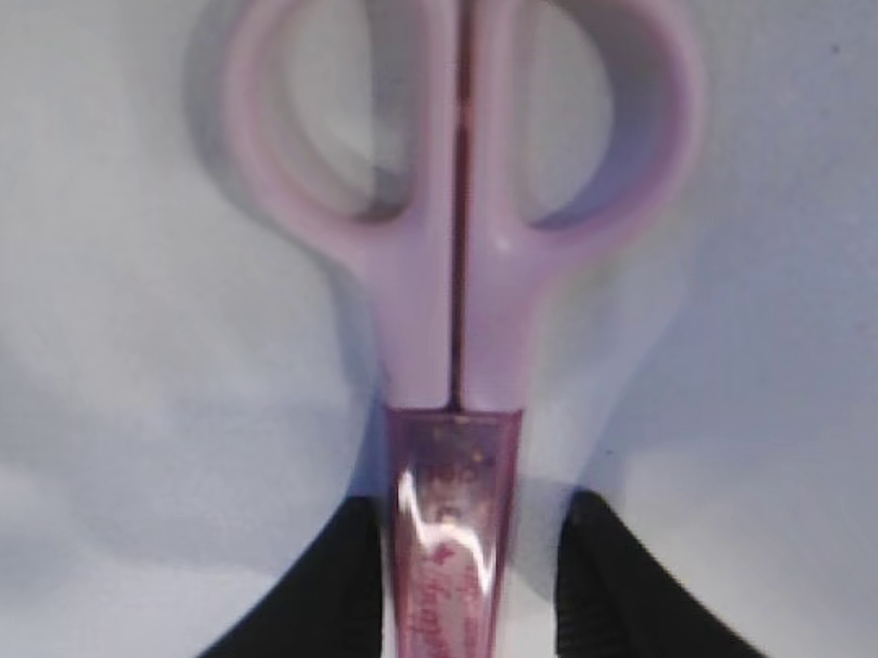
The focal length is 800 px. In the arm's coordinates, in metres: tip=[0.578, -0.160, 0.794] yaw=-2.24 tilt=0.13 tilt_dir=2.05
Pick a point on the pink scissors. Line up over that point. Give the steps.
Pink scissors: pixel (457, 273)
Spot straight below the gripper: (465, 519)
Error right in the picture ≈ -0.001 m
Error up in the picture ≈ 0.042 m
Picture right, in the arm's axes = (cos(yaw), sin(yaw)) = (cos(-2.24), sin(-2.24)) = (-0.620, -0.784)
Picture up, in the arm's axes = (-sin(yaw), cos(yaw)) = (0.784, -0.620)
Move = error right × picture right + error up × picture up = -0.001 × (-0.620, -0.784) + 0.042 × (0.784, -0.620) = (0.034, -0.025) m
New position = tip + move = (0.578, -0.160) + (0.034, -0.025) = (0.612, -0.185) m
Length of the move = √(0.034² + (-0.025)²) = 0.042 m
Lined up before the move (within 0.02 m)? 0.042 ≥ 0.02, so no
